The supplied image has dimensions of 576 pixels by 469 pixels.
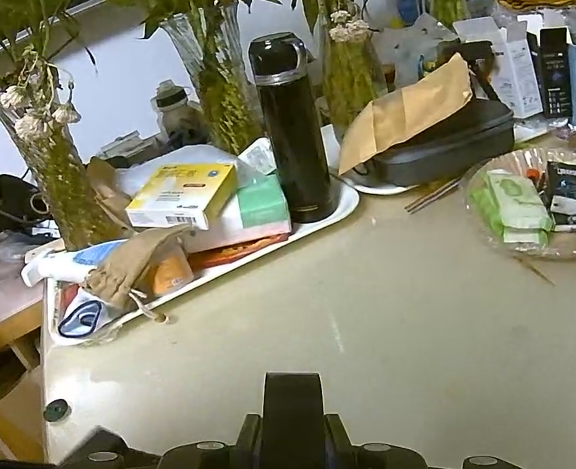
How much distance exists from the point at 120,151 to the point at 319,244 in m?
0.64

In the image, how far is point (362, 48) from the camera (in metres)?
0.74

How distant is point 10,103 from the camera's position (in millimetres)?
454

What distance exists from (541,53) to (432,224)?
38.2cm

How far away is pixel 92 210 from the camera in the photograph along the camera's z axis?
0.66 meters

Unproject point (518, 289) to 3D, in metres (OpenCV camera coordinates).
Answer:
(0.228, 0.048, 0.444)

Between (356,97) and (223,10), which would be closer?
(223,10)

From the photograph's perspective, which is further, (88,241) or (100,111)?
(100,111)

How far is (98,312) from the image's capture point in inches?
19.63

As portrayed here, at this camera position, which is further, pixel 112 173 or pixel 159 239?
pixel 112 173

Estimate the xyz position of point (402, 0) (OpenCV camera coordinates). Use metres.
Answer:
(0.311, -0.661, 1.233)

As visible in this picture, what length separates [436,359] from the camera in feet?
1.31

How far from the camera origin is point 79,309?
1.644ft

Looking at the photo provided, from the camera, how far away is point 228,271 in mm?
560

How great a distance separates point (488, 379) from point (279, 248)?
314mm

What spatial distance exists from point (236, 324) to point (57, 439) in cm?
22.3

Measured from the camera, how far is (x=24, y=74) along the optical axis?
0.42 m

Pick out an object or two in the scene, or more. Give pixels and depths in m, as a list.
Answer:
- white tray [338,211]: 0.637 m
- beige table [397,339]: 0.431 m
- black flask [292,129]: 0.579 m
